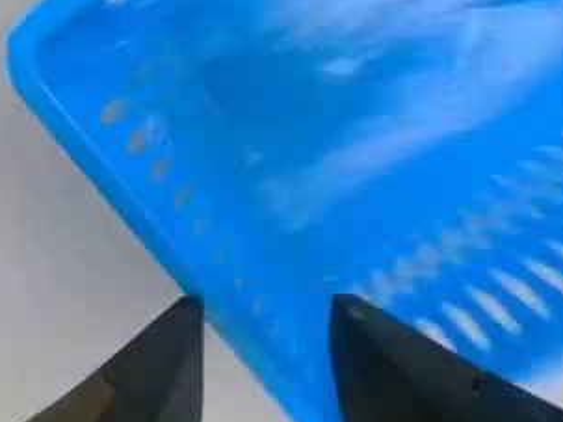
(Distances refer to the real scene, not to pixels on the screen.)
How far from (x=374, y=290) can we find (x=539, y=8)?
0.09m

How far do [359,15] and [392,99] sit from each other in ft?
0.08

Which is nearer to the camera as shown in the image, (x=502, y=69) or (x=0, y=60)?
(x=0, y=60)

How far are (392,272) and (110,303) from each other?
0.08m

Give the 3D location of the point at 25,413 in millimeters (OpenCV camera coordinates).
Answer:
(-70, 55, 156)

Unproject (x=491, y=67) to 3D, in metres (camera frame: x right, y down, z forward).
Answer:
(0.054, -0.037, 0.165)

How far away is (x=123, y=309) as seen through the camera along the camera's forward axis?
160 mm

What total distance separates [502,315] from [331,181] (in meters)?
0.06

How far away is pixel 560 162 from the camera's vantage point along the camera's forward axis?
174 millimetres

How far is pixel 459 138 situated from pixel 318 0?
54mm

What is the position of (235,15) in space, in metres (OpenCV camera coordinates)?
(-0.011, -0.045, 0.139)

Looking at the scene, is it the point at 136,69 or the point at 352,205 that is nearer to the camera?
the point at 136,69

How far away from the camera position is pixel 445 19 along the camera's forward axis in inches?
6.18

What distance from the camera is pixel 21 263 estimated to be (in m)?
0.15

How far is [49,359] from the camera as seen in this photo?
15.5cm

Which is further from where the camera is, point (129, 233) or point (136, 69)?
point (129, 233)

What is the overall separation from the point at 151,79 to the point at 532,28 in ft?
0.33

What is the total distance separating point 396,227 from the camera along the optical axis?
0.547ft

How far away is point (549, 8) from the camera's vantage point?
0.17 m

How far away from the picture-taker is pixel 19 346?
0.15 m

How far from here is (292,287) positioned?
156mm
